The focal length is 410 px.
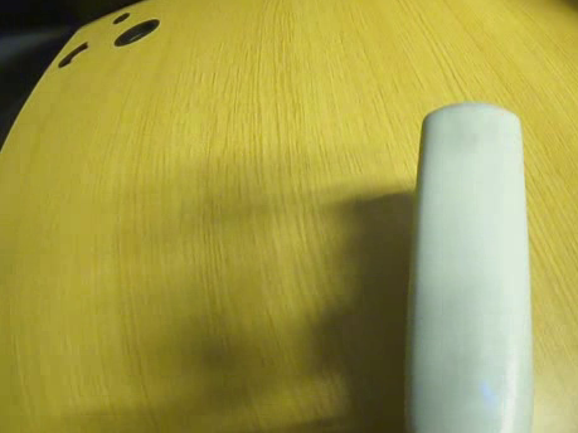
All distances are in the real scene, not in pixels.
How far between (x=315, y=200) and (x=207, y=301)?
0.269 ft

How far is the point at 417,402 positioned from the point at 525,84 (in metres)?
0.26

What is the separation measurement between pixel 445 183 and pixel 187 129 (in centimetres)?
20.4

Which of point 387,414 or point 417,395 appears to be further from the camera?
point 387,414

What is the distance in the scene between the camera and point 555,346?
0.499 feet

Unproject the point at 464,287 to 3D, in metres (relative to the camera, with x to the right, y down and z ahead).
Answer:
(0.043, 0.020, 0.092)

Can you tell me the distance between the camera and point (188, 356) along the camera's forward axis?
0.630 ft

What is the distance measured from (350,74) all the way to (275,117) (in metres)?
0.06

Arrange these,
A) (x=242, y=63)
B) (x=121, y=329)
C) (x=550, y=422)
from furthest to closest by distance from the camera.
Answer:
(x=242, y=63) > (x=121, y=329) > (x=550, y=422)

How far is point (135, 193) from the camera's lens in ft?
0.82

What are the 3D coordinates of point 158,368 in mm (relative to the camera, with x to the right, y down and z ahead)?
(-76, 82, 193)

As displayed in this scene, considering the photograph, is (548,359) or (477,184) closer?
(477,184)

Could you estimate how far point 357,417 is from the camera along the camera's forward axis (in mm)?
160

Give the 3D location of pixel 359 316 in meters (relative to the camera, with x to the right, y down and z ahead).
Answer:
(0.032, 0.053, 0.182)

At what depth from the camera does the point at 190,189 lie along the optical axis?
9.43 inches

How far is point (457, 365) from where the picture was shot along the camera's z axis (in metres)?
0.08

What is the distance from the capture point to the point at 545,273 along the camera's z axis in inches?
6.77

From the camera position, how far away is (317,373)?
0.17 meters

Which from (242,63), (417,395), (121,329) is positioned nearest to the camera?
(417,395)

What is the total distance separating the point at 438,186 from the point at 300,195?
117mm

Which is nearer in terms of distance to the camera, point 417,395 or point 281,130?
point 417,395

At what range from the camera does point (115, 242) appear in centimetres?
23.5

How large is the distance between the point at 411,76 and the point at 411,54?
0.03 m
